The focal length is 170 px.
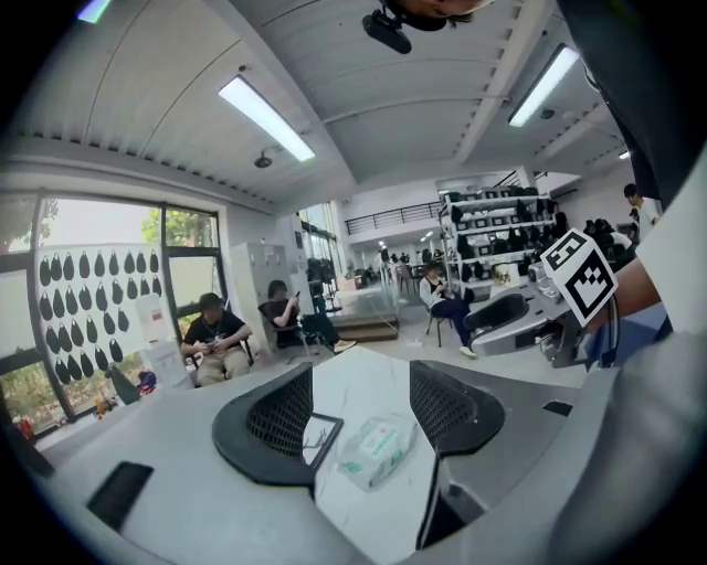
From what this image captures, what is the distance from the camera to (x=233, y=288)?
2.309m

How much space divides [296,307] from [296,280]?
3.791 feet

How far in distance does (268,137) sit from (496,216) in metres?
3.358

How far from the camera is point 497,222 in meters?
2.085

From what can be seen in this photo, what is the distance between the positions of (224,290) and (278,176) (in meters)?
2.108

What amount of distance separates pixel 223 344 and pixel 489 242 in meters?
3.627

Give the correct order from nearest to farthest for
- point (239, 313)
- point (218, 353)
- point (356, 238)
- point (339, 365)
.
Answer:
point (339, 365), point (218, 353), point (239, 313), point (356, 238)

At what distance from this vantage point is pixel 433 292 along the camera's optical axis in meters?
2.147

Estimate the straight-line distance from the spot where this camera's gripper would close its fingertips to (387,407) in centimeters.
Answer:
46.3

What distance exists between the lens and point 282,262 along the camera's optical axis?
9.503 ft

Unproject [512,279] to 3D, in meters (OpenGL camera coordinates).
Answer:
(1.773, 0.013, -1.521)

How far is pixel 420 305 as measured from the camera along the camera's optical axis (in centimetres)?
352.7

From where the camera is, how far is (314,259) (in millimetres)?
4647

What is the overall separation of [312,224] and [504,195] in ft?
15.009

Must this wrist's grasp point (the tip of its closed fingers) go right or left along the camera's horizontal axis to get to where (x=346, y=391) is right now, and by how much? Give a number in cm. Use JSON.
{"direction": "left", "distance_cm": 5.1}

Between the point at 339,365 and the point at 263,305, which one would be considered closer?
the point at 339,365

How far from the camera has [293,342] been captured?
1958mm

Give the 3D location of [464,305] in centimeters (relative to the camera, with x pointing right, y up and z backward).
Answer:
(123.4, -28.2, -173.8)

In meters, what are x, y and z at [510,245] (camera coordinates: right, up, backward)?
(2.438, 0.567, -2.083)

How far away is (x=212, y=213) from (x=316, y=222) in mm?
2828

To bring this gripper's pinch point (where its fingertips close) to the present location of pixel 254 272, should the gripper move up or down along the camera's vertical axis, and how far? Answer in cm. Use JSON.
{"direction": "up", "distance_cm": 18.6}

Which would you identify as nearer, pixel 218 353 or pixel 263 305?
pixel 218 353

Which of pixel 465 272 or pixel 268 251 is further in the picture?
pixel 268 251

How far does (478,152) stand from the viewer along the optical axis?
2.165 meters

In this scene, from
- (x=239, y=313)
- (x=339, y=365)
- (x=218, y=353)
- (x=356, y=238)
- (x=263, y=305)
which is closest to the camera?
(x=339, y=365)

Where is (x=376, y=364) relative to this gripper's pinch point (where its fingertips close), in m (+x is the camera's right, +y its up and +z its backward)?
(0.070, -0.313, -0.570)

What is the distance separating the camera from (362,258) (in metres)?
4.977
